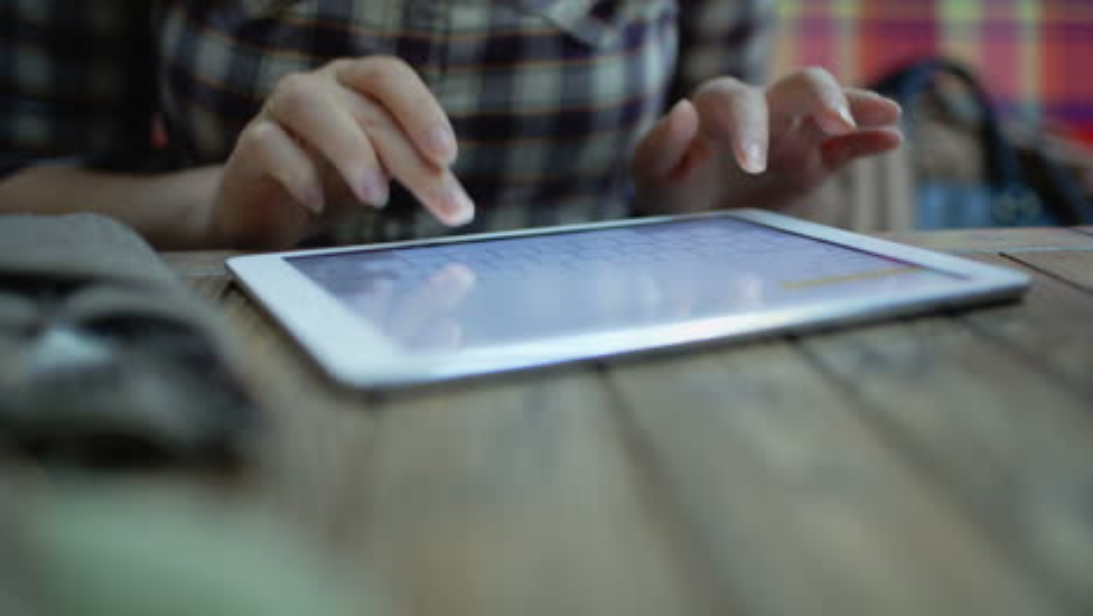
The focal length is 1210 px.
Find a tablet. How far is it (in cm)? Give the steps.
Location: (592, 295)
Edge pixels: (269, 309), (1019, 274)
Apparent span = √((1019 - 269)² + (309 - 274)²) = 751 px
True span ≈ 23.5 cm
Distance = focal length · true span / apparent span = 1210 · 23.5 / 751 = 37.9 cm
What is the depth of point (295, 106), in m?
0.488
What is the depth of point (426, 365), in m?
0.313
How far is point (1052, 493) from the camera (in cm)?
26.8
